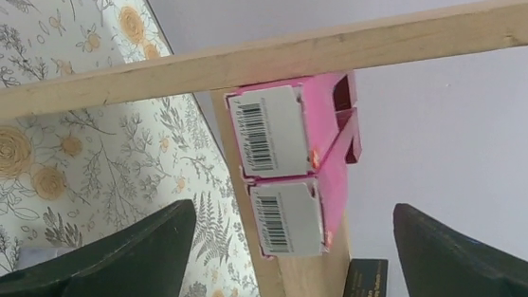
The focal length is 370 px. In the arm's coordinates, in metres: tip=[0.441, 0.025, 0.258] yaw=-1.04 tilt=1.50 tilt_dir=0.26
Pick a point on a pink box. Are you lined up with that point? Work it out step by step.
Pink box: at (298, 210)
Where the gripper would land if lowered vertically: (292, 211)
Offset right in the picture ≈ 0.004 m
Offset up in the picture ≈ 0.002 m
Picture right, in the arm's axes = (cos(yaw), sin(yaw)) = (cos(-1.04), sin(-1.04)) = (0.506, -0.862)
Picture up, in the arm's axes = (-sin(yaw), cos(yaw)) = (0.862, 0.506)
Move = offset right · picture right + offset up · picture up = 0.004 · (0.506, -0.862) + 0.002 · (0.862, 0.506) = (0.004, -0.002) m
Goal = tip + move = (0.441, 0.025) + (0.004, -0.002) = (0.445, 0.023) m
Distance to move = √(0.004² + (-0.002)²) = 0.004 m
Lined up (within 0.02 m)? 0.004 < 0.02, so yes
